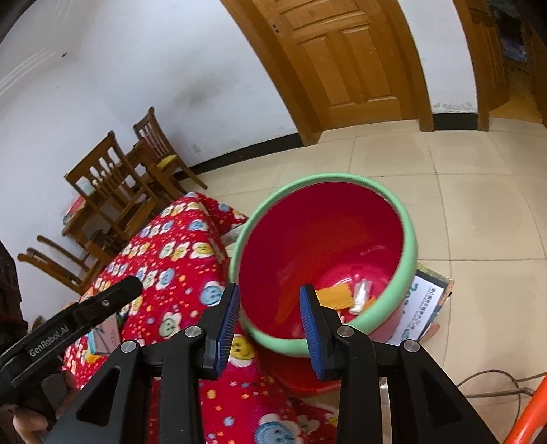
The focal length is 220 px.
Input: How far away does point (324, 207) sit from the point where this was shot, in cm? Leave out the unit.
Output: 34.4
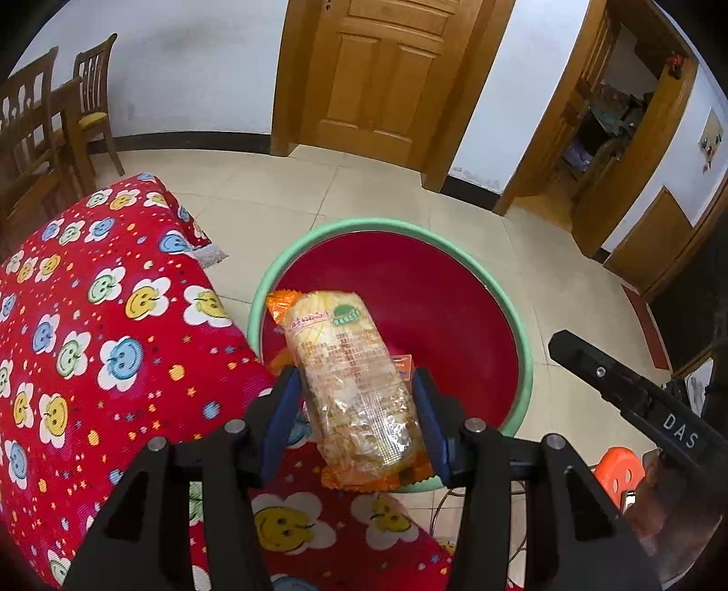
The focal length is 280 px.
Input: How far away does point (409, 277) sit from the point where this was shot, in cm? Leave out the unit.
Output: 31.7
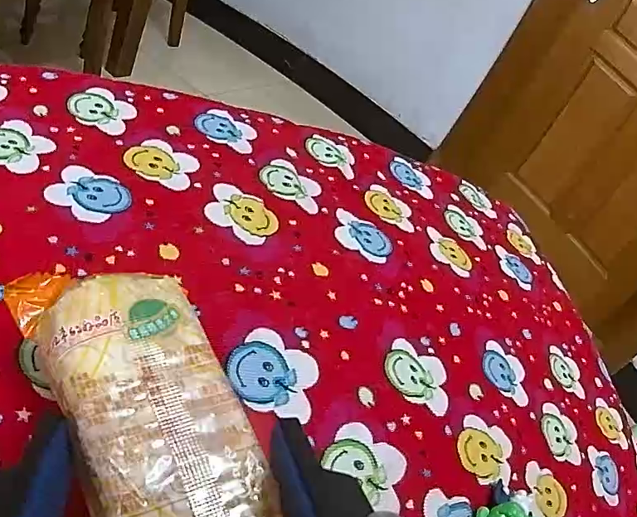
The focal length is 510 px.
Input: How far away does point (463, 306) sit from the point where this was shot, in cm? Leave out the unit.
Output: 28.5
